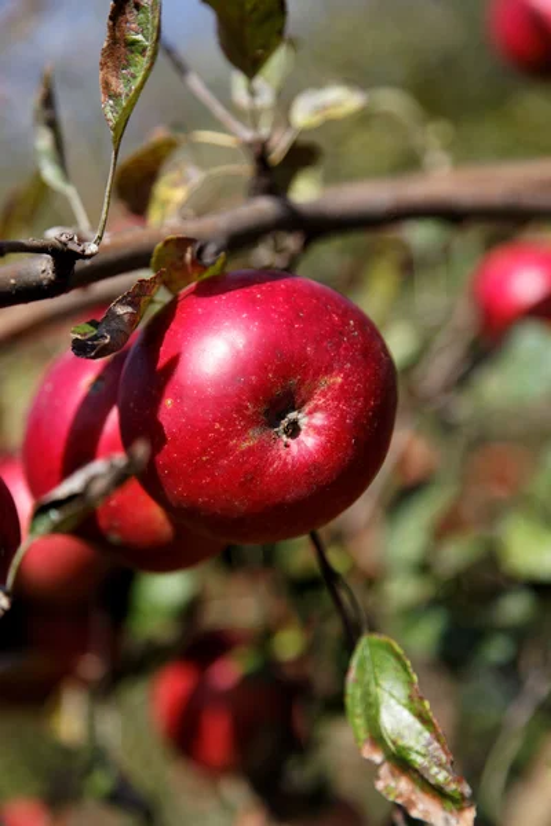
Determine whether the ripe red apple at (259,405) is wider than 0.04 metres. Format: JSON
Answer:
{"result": true}
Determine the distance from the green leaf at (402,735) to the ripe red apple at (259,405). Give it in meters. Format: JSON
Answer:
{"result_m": 0.094}
